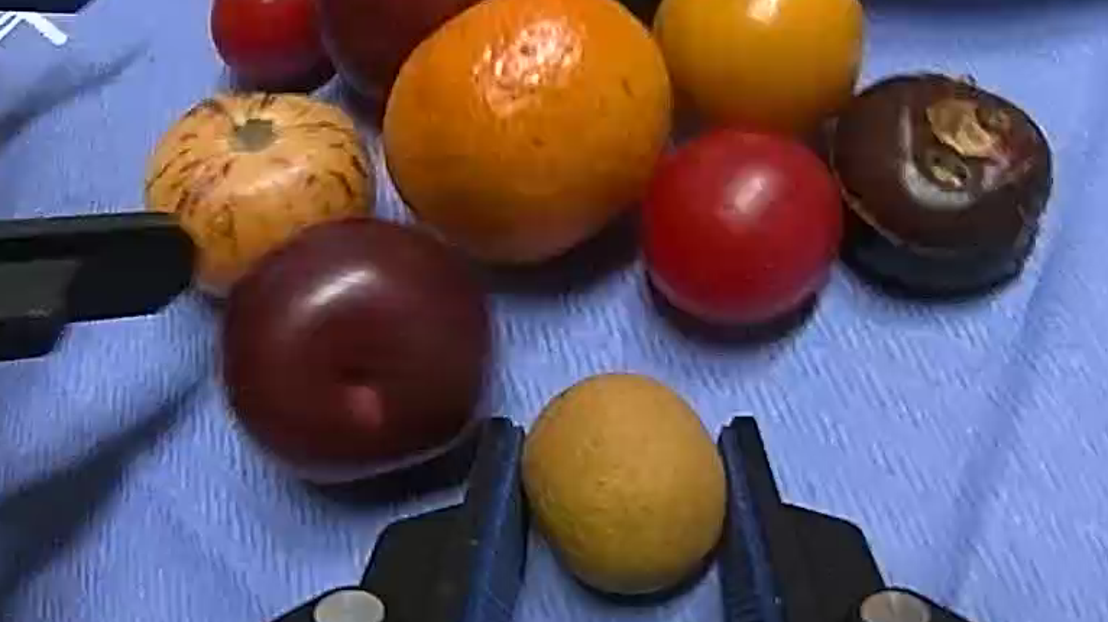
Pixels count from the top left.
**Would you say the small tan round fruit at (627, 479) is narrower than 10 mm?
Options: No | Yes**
No

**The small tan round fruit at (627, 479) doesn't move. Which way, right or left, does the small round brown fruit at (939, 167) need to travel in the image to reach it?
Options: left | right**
left

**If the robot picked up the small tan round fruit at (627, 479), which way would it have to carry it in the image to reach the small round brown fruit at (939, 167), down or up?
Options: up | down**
up

